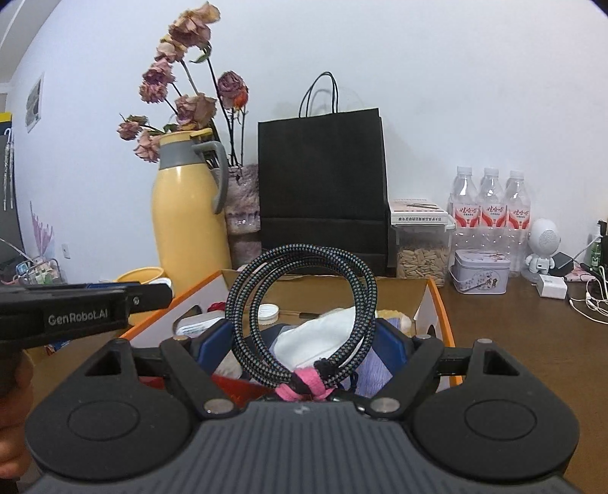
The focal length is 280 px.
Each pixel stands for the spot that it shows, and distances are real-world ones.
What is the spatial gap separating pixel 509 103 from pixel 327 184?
17.70 inches

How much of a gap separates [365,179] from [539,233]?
38.5 cm

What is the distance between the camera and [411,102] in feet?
1.648

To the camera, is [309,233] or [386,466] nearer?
[386,466]

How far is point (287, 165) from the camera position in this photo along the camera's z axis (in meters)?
0.531

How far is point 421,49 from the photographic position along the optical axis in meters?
0.451

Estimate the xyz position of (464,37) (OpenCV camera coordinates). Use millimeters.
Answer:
(350, -470, 405)

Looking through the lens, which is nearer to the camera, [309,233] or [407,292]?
[407,292]

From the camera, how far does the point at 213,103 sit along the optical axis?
46.8 centimetres

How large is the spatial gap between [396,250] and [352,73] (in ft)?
1.287

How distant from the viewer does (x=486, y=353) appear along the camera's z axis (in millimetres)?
75

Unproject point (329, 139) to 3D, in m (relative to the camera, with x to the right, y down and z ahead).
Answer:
(0.048, -0.209, 0.486)

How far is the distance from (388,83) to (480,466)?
0.636m

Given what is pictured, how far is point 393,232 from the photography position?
0.497 m

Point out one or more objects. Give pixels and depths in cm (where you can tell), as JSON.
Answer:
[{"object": "white cloth", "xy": [319, 336], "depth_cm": 27.5}, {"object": "box", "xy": [433, 300], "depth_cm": 31.2}, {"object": "seed jar", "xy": [420, 246], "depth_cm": 47.5}, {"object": "coiled black braided cable", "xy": [300, 308]}, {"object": "pink band", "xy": [309, 378]}, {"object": "tin", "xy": [481, 271], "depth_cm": 42.9}]

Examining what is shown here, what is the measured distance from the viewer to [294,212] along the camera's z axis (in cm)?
55.1

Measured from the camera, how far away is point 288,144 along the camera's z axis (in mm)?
519

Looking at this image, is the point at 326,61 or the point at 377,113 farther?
the point at 326,61
